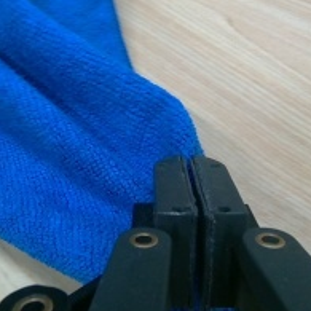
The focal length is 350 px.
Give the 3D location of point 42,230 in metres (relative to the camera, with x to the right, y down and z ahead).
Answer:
(-0.037, 0.024, 0.112)

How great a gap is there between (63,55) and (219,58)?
84 millimetres

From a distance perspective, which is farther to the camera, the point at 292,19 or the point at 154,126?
the point at 292,19

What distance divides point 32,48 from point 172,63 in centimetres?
7.1

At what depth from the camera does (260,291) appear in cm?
6.0

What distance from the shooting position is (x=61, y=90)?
15.5cm

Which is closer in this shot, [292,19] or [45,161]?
[45,161]

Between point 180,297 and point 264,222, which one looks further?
point 264,222

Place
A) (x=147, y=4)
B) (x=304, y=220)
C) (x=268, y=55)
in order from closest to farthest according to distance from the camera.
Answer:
1. (x=304, y=220)
2. (x=268, y=55)
3. (x=147, y=4)

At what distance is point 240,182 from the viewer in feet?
0.486

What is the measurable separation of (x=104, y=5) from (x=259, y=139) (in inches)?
4.78

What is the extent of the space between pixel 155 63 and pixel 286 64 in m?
0.070

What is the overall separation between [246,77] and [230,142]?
4.3 cm

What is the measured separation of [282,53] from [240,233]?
14.5 centimetres

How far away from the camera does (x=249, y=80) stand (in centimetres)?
17.9

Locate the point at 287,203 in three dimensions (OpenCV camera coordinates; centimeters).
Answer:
(5.5, 2.0, 14.3)

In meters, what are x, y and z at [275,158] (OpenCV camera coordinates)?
(0.053, 0.001, 0.154)

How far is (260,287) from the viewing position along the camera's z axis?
6.0 centimetres

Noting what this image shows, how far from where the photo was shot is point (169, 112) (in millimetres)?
131

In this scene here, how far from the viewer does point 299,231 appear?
5.35 inches

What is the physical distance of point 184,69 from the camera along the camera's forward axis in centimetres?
18.5

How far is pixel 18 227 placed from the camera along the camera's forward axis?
116mm

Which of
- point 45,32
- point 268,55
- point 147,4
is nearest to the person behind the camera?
point 45,32
